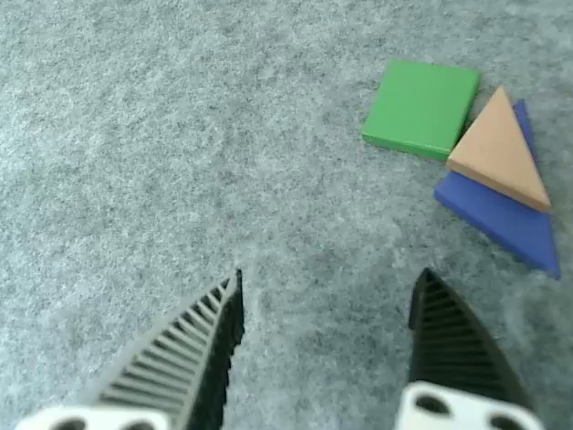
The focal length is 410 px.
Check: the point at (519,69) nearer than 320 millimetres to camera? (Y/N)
Y
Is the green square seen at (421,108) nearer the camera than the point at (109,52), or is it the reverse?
The green square seen at (421,108) sits closer.
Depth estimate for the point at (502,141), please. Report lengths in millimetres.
143 millimetres.
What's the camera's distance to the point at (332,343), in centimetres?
Around 15 centimetres.
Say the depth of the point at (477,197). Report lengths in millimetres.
I'd estimate 146 millimetres.
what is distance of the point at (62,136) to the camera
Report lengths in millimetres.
It's about 227 millimetres away.
